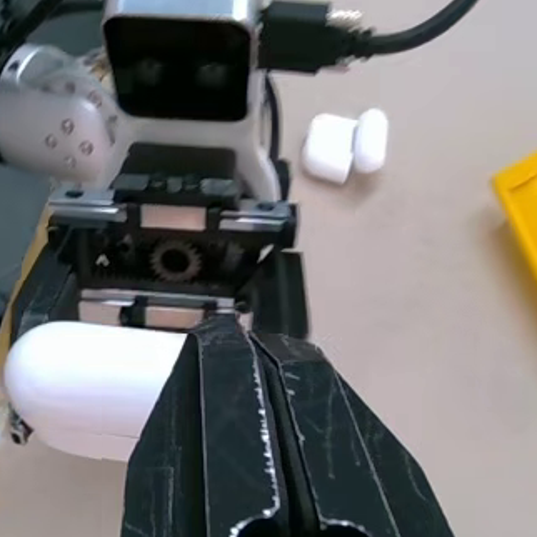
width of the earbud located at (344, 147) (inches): 2
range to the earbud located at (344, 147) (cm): 43
